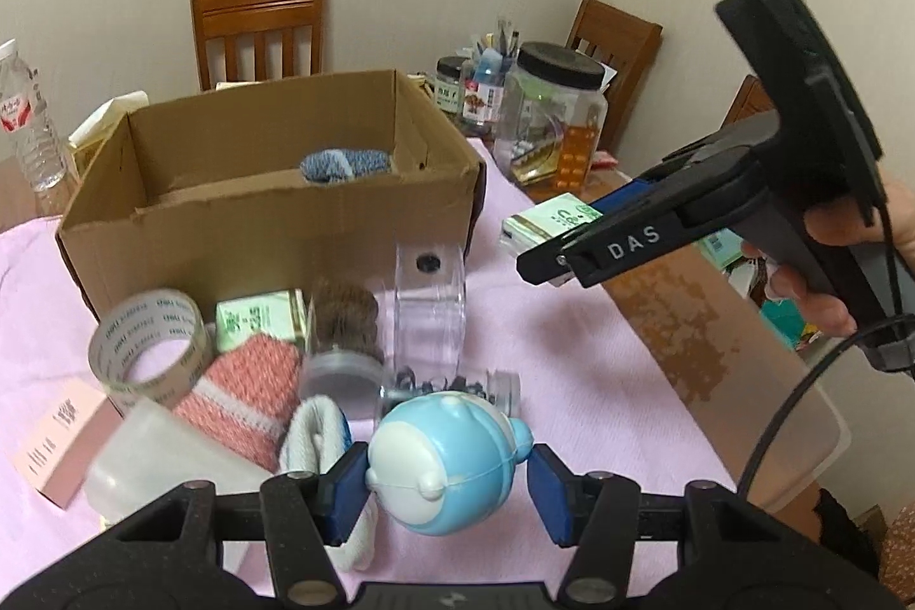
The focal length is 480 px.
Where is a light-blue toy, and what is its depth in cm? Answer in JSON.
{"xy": [444, 453], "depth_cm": 12.4}
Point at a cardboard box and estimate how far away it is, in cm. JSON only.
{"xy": [190, 224], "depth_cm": 24.8}
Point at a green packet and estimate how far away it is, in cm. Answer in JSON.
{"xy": [278, 313], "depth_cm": 30.4}
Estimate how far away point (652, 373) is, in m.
0.332
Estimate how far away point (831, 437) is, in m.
0.311
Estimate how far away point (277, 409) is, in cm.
24.8
